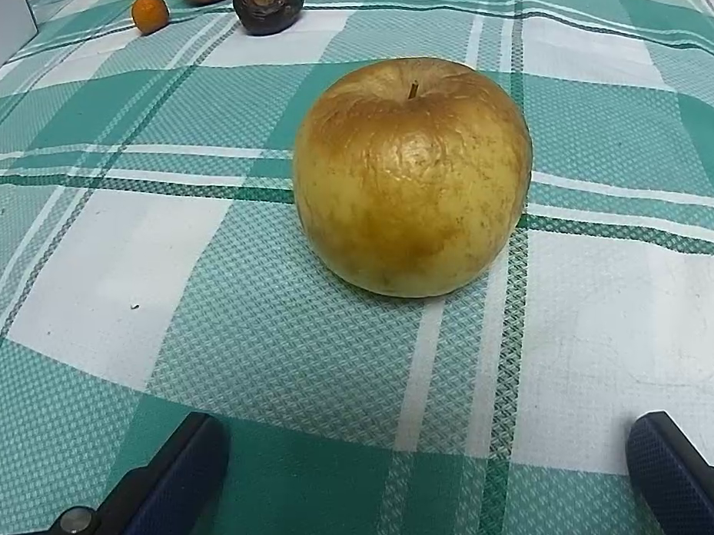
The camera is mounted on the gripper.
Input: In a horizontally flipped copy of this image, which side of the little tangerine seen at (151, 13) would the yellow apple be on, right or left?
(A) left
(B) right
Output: A
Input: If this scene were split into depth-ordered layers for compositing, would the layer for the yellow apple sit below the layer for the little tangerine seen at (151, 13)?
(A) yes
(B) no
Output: B
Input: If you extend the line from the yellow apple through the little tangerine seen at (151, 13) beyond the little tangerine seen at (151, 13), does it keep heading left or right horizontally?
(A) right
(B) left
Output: B
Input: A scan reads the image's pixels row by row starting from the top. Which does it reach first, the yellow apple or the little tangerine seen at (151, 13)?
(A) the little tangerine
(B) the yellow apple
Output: A
